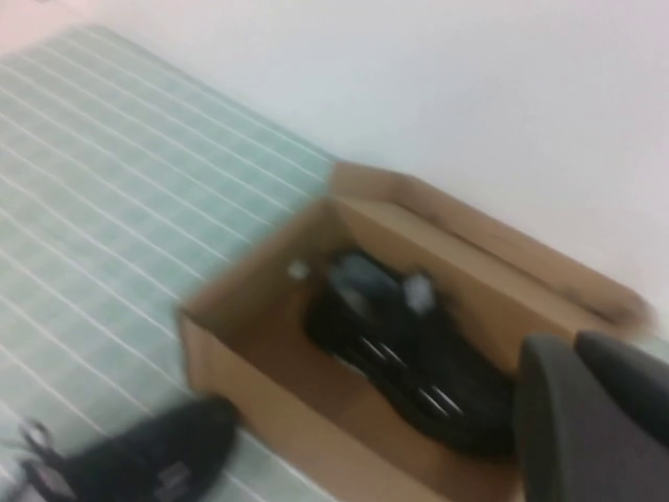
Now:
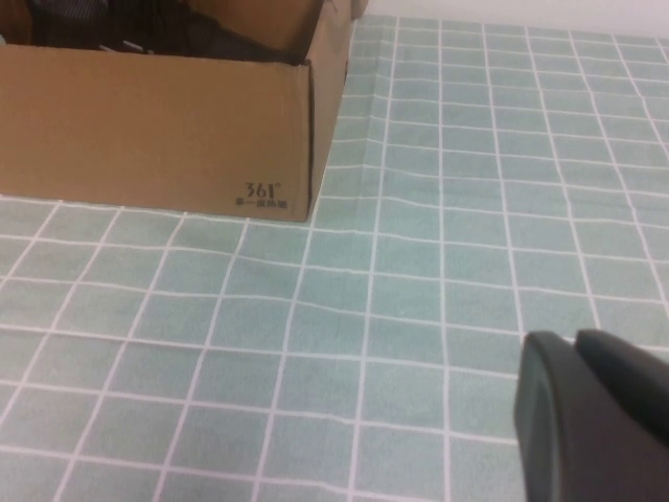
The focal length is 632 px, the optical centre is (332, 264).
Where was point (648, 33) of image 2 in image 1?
out of view
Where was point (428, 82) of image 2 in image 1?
hidden
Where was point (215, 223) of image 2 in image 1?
out of view
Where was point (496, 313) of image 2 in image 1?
out of view
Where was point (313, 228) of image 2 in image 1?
out of view
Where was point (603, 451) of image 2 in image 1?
on the gripper
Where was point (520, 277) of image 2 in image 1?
out of view
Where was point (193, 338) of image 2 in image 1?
out of view
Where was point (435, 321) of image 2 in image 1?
out of view
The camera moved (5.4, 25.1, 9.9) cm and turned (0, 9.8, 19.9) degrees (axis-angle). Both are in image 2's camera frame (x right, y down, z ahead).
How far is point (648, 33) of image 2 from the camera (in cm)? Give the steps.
Match in image 1: out of view, so can't triangulate
Estimated depth ≈ 66.4 cm
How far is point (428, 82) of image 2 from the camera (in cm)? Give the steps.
Match in image 1: hidden, so can't triangulate
Estimated depth ≈ 60.2 cm
